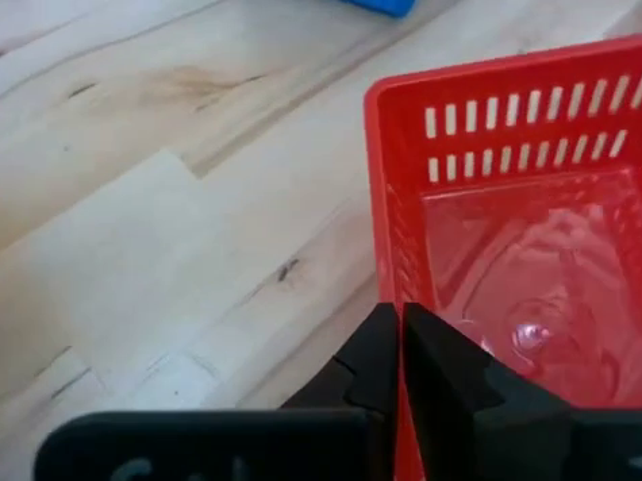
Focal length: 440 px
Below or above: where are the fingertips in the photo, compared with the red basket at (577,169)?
In the photo, the fingertips are below the red basket at (577,169).
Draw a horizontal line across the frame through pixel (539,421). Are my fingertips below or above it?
The fingertips appear above pixel (539,421) in the frame.
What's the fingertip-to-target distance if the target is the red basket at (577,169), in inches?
The Euclidean distance from the gripper fingertips to the red basket at (577,169) is 3.7 in.
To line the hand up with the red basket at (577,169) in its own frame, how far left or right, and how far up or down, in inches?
The alignment correction needed for the red basket at (577,169) in the gripper's frame is 2.7 in to the right and 1.1 in up.
